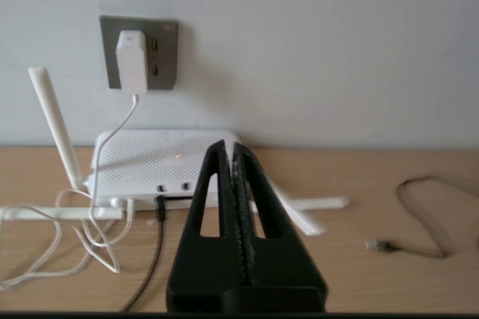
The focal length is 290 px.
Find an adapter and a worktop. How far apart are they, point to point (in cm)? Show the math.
Adapter: at (131, 60), depth ≈ 30.3 cm
Worktop: at (341, 274), depth ≈ 31.8 cm
Offset in the image plane ≈ 32.6 cm
Depth offset = 31.8 - 30.3 = 1.5 cm
Distance = sqrt(offset in the image plane^2 + depth offset^2) = sqrt(32.6^2 + 1.5^2) = 32.6 cm
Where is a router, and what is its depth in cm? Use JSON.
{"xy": [154, 162], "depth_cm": 37.4}
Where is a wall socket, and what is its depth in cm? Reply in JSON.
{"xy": [166, 58], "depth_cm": 34.2}
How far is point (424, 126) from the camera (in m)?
0.464
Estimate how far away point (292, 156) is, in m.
0.460
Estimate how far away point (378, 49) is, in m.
0.363
